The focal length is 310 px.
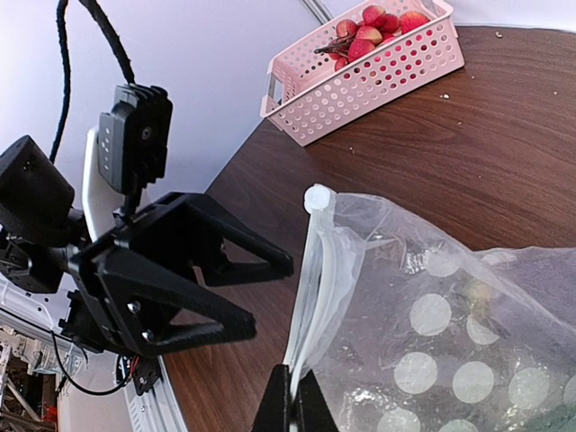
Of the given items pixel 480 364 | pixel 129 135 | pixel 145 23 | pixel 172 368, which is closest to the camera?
pixel 129 135

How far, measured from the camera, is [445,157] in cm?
28.5

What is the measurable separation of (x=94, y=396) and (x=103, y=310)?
1.877ft

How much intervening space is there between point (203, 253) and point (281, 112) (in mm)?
254

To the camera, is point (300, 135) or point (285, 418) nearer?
point (285, 418)

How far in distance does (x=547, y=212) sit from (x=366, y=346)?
0.606 feet

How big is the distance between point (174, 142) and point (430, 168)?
0.49 meters

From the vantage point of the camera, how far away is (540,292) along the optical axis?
15.1 cm

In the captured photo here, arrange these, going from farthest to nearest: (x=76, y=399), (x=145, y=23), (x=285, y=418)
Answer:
(x=76, y=399)
(x=145, y=23)
(x=285, y=418)

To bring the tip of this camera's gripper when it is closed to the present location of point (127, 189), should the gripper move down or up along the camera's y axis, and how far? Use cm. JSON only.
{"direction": "up", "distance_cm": 6.7}

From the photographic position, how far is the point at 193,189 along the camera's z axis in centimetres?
63.6

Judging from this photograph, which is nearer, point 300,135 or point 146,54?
point 300,135

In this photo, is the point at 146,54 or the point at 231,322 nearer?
the point at 231,322

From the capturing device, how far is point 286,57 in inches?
20.41

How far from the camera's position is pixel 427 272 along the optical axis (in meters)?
0.19

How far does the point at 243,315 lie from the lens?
0.432ft

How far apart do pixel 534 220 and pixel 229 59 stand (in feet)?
1.97

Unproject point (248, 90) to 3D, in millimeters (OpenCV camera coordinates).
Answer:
(-94, -268, 621)

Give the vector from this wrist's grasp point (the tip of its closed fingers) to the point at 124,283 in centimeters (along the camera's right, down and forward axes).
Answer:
(-8.2, -2.1, 3.7)

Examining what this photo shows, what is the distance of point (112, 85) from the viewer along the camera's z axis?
18.60 inches

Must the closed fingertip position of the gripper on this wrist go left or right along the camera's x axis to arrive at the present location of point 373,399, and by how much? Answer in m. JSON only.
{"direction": "right", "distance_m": 0.054}

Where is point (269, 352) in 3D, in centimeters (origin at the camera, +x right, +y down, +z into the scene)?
(-2.4, 14.5, 29.9)

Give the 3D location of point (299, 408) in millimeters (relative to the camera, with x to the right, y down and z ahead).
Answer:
(2, 49, 67)

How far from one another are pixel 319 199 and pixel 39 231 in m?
0.19

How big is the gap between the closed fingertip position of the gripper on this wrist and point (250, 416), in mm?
238

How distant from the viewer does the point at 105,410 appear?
0.43 meters

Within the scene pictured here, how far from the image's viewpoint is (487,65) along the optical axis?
0.30 m
